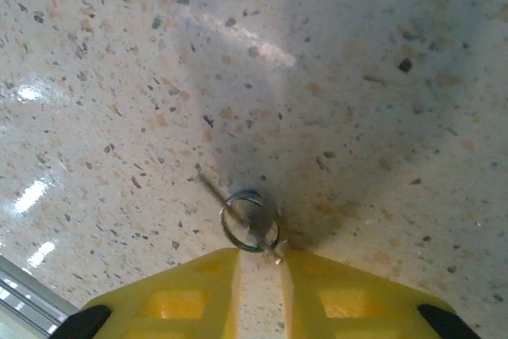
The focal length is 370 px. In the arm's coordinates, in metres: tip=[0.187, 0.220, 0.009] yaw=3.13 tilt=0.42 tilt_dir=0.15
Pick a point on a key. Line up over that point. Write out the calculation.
Key: at (252, 224)
Going straight down, the gripper lands at: (264, 260)
Offset right in the image: about -0.003 m
Offset up in the image: about 0.011 m
Image right, in the arm's axes = (cos(yaw), sin(yaw)) = (cos(3.13), sin(3.13)) = (-1.000, 0.012)
Image up, in the arm's axes = (-sin(yaw), cos(yaw)) = (-0.012, -1.000)
Move = offset right * image right + offset up * image up = -0.003 * (-1.000, 0.012) + 0.011 * (-0.012, -1.000) = (0.003, -0.011) m
Goal = tip + move = (0.187, 0.220) + (0.003, -0.011) = (0.190, 0.209) m
Length of the move = sqrt(0.003^2 + (-0.011)^2) = 0.011 m
Lined up already (within 0.02 m)? 0.011 < 0.02, so yes
